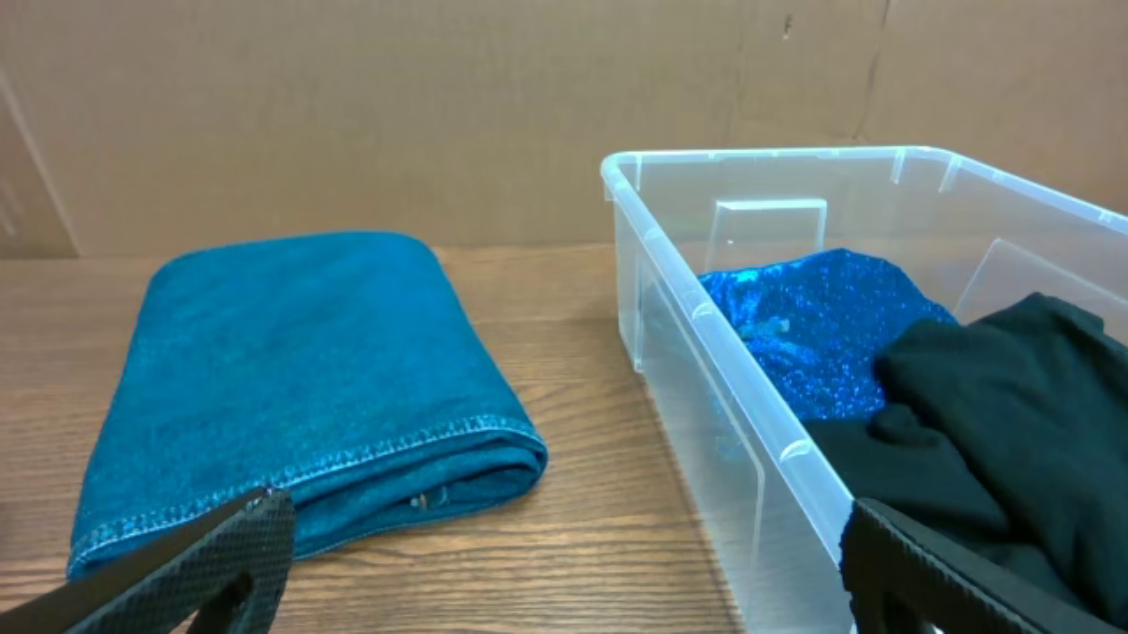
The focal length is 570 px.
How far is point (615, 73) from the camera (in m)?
0.546
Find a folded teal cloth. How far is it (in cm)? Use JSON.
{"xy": [302, 377], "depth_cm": 31.3}
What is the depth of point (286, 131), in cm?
53.8
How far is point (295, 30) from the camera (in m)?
0.499
